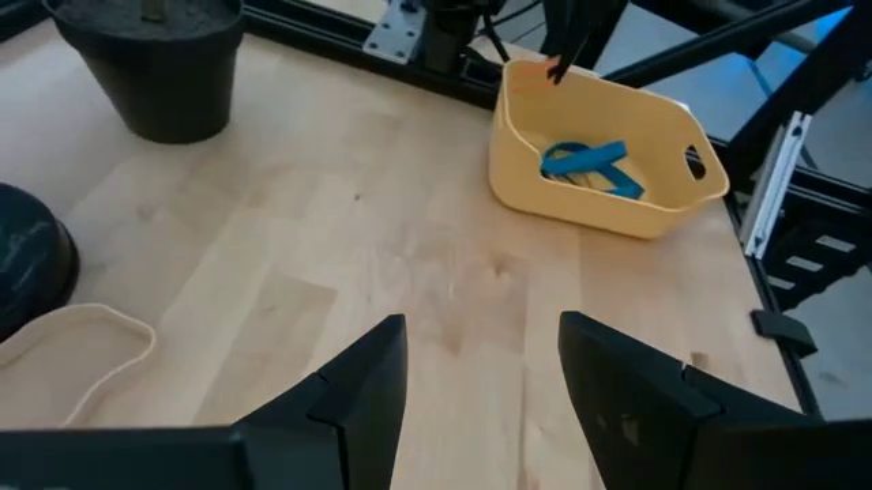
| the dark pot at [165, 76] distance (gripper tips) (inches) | 12.1 |
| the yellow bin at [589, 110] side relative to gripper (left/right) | right |
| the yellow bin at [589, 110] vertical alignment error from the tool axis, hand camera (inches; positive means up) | +1.4 |
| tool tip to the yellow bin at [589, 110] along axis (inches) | 14.9 |
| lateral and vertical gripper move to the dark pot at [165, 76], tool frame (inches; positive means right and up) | (-7.8, +2.5) |
